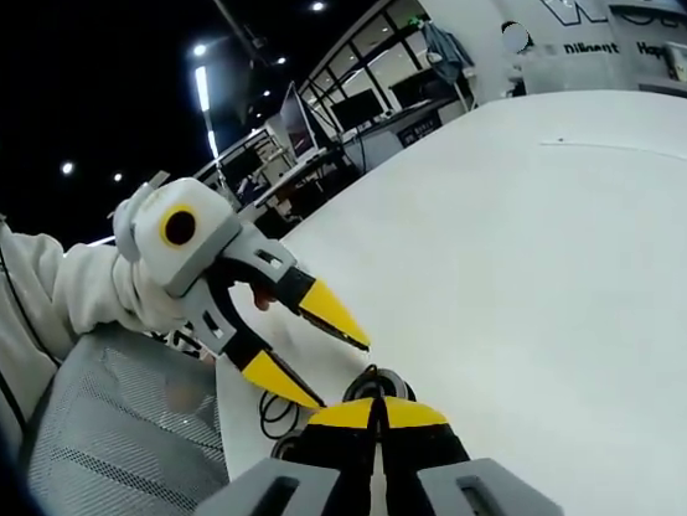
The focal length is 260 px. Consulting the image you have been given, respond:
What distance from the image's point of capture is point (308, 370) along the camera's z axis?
21.2cm

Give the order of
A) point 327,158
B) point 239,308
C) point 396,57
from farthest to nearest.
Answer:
point 396,57 > point 327,158 > point 239,308

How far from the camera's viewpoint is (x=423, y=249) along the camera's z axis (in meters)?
0.258

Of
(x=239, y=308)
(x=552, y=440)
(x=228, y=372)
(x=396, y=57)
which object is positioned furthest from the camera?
(x=396, y=57)

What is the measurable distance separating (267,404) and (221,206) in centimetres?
16.8

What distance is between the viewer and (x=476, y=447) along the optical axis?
92mm

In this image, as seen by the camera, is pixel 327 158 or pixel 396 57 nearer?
pixel 327 158

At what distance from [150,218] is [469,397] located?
0.220 metres

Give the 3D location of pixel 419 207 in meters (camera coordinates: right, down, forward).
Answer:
(0.103, -0.070, 0.345)

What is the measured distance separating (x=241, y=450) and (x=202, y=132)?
527.6 centimetres

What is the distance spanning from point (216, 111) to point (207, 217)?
4.807 m

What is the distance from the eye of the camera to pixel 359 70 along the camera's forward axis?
11.974 feet

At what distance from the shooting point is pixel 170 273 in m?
0.153

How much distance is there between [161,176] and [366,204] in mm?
5491

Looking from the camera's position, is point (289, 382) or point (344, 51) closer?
point (289, 382)

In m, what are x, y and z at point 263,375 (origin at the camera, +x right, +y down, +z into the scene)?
(-0.048, 0.067, 0.139)

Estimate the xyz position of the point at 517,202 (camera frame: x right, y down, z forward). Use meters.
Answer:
(0.180, -0.061, 0.227)

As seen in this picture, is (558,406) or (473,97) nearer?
(558,406)

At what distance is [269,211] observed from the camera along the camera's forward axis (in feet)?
12.746

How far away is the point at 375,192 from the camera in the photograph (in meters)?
0.511

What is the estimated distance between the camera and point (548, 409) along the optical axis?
3.24 inches

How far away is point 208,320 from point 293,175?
653 mm

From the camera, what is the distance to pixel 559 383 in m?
0.088
